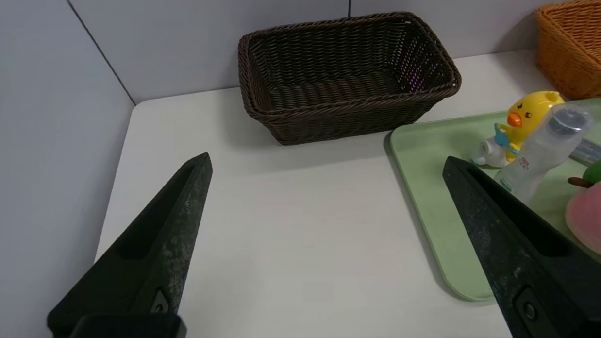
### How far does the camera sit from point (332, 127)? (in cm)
46.2cm

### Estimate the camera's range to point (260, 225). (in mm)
420mm

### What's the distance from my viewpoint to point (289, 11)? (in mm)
497mm

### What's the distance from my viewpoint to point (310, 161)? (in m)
0.479m

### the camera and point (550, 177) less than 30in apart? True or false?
true

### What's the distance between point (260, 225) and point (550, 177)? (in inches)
16.1in

